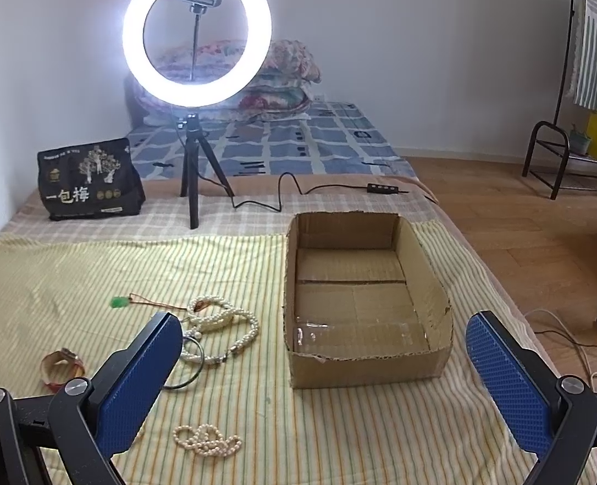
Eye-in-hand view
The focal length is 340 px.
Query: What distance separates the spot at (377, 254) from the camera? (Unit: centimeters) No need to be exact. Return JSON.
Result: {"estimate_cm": 51}
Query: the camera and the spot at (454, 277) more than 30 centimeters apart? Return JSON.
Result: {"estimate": true}
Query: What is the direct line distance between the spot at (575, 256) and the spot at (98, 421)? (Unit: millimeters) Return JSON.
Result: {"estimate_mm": 1502}
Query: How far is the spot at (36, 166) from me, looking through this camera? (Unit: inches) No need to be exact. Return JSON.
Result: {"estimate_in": 26}
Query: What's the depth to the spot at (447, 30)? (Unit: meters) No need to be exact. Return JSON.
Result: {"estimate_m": 1.45}
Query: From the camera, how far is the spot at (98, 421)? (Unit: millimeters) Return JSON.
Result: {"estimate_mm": 59}
